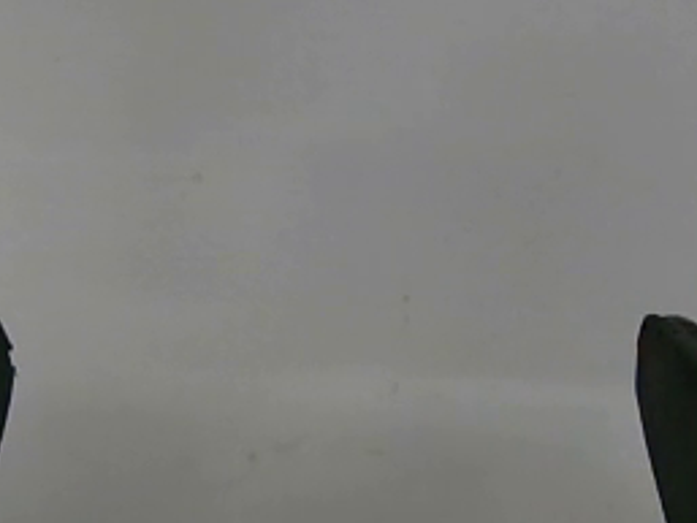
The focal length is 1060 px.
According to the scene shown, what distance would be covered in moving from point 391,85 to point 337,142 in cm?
1.9

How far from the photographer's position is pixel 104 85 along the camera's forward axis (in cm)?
28.4

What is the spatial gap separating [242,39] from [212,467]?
109mm

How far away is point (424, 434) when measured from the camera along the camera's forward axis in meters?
0.25

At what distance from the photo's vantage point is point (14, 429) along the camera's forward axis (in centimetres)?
28.6

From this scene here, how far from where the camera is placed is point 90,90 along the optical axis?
0.936 feet

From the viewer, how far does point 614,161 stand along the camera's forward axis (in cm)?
23.9

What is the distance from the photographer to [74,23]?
0.946ft

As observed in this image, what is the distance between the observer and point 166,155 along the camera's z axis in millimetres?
276

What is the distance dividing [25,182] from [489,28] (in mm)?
133

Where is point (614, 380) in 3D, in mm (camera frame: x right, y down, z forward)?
(59, 26, 236)

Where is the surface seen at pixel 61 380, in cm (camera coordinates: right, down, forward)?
(-7.6, 3.1, 28.2)

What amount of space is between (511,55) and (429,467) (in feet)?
0.32

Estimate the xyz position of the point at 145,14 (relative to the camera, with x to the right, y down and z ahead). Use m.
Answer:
(-0.054, -0.066, 0.281)

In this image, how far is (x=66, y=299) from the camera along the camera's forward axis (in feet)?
0.93

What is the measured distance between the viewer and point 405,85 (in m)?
0.26

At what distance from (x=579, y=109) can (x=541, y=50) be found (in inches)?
0.67
